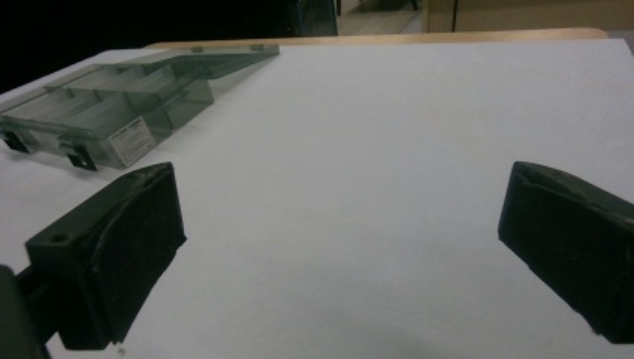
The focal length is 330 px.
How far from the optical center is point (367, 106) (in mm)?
285

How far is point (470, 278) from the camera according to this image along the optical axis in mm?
147

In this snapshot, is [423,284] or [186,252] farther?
[186,252]

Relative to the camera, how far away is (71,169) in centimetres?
29.3

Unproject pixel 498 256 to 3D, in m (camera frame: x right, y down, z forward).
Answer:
(0.086, 0.037, 0.153)

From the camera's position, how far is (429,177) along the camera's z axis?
7.89 inches

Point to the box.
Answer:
(112, 112)

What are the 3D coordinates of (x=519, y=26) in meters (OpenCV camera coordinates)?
(0.793, -0.598, 1.259)

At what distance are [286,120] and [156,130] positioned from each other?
11.9 cm

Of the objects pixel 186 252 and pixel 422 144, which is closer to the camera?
pixel 186 252

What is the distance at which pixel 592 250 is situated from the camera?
6.5 centimetres

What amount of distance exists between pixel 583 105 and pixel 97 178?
0.379 metres

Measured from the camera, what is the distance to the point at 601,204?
6.5cm

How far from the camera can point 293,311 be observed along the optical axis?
0.494 ft

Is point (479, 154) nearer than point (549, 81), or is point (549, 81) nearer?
point (479, 154)

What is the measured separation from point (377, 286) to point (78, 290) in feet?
0.405

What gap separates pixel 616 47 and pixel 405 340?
1.099 feet

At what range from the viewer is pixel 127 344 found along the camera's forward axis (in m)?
0.152
